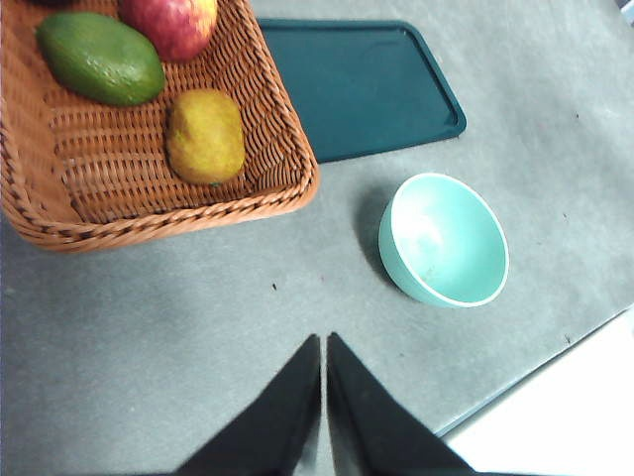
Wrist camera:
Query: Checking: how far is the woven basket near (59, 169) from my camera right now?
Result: 30.3 centimeters from the camera.
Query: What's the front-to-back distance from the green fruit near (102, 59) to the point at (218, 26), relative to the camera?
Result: My estimate is 8.1 centimeters.
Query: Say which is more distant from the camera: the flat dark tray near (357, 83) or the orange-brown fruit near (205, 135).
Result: The flat dark tray is further.
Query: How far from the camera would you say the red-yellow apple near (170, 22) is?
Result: 32.9 centimeters, roughly.
